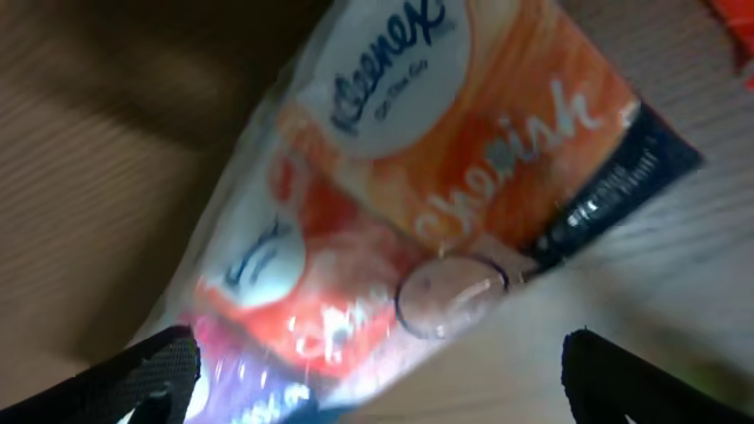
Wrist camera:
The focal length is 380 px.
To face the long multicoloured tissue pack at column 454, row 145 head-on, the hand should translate 0.6 inches right and 2.0 inches up.
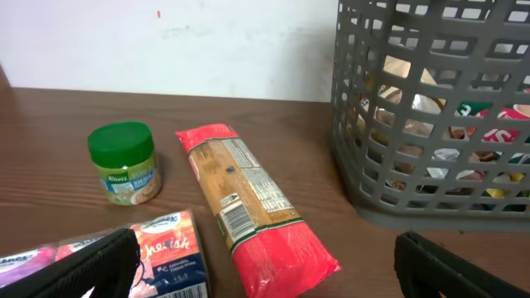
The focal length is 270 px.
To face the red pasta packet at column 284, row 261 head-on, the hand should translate 0.6 inches right and 4.8 inches down.
